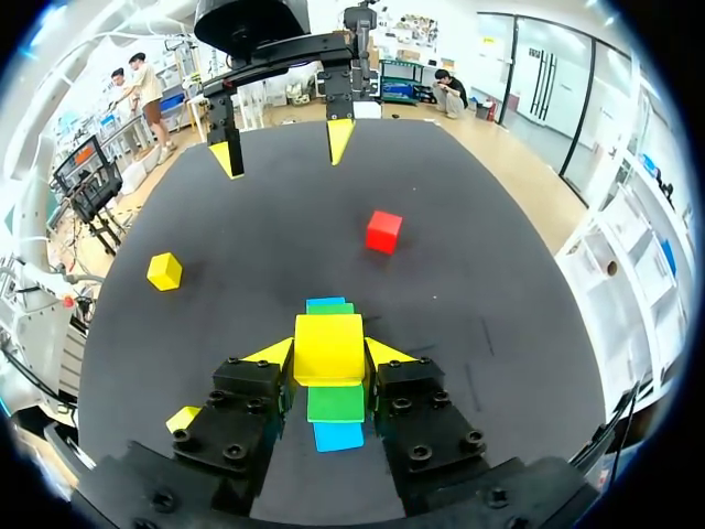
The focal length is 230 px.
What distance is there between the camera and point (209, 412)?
49 millimetres

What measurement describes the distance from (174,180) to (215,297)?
0.33 m

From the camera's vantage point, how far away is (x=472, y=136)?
2409 millimetres

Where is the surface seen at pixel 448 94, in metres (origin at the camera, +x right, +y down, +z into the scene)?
(1.651, -2.408, 2.528)

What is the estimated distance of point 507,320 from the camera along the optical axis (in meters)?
0.19

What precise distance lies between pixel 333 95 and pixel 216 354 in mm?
237

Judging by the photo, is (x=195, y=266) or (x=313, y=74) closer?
(x=195, y=266)

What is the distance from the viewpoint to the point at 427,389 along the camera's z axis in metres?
0.06

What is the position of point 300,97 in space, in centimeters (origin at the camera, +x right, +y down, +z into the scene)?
(-57.4, -246.5, 296.1)

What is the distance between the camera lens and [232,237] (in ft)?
0.87

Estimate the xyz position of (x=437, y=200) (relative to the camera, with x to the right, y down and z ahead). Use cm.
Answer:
(14.1, -8.0, 29.9)

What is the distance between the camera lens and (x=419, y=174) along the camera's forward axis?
0.34 meters

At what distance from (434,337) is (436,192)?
21.7cm

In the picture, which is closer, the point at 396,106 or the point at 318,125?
the point at 318,125

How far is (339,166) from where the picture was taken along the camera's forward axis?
0.35 m

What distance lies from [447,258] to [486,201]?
15.5 cm

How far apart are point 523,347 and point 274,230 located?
30.7cm

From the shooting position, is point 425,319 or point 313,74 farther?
point 313,74

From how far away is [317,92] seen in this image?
2.97 m

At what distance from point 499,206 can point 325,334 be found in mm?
342

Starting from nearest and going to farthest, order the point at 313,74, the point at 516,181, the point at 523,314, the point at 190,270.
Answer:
1. the point at 523,314
2. the point at 190,270
3. the point at 516,181
4. the point at 313,74

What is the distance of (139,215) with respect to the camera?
31.5 cm

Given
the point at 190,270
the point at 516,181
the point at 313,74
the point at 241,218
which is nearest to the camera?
the point at 190,270
